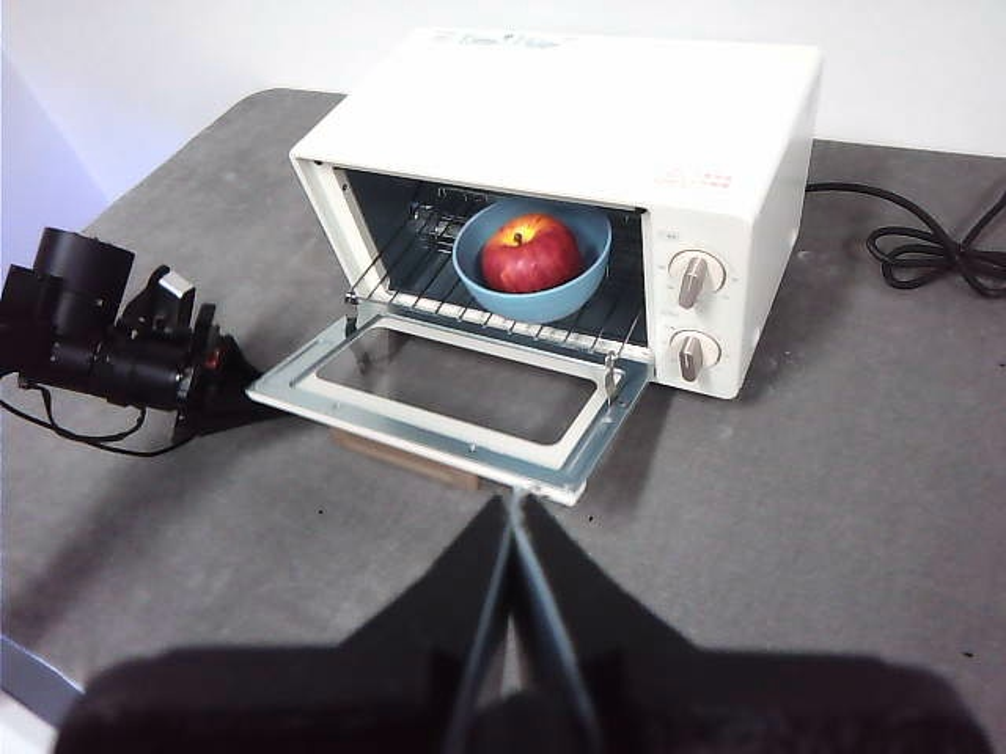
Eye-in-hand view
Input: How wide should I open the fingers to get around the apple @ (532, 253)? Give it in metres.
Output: A grasp on the apple @ (532, 253) requires a jaw opening of about 0.077 meters.
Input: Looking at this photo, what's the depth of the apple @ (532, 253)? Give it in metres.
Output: Measured from the camera, the apple @ (532, 253) is 0.530 meters away.
